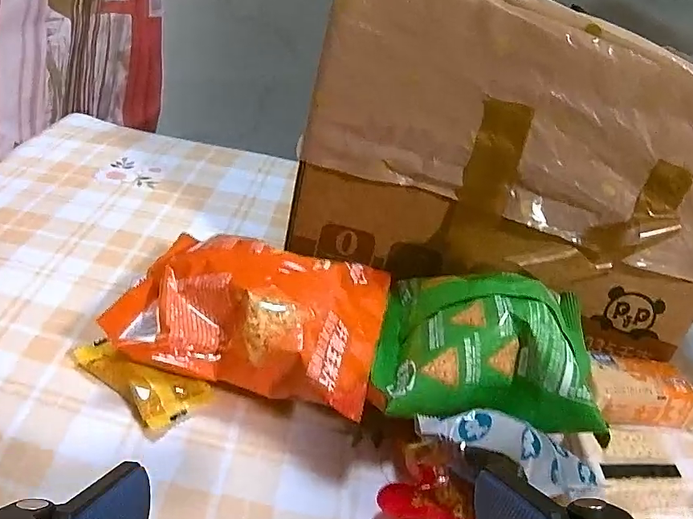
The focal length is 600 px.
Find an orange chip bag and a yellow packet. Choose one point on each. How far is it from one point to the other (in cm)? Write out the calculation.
Orange chip bag: pixel (245, 313), depth: about 28.4 cm
Yellow packet: pixel (161, 396), depth: about 28.7 cm
Difference in the image plane: about 5.9 cm
Depth difference = 28.7 - 28.4 = 0.3 cm
Distance = sqrt(difference in the image plane^2 + depth difference^2) = sqrt(5.9^2 + 0.3^2) = 5.9 cm
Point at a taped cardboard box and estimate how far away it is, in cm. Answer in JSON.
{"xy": [486, 128], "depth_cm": 31.7}
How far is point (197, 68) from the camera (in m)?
1.18
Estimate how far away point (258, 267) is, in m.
0.30
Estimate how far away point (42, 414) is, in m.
0.27
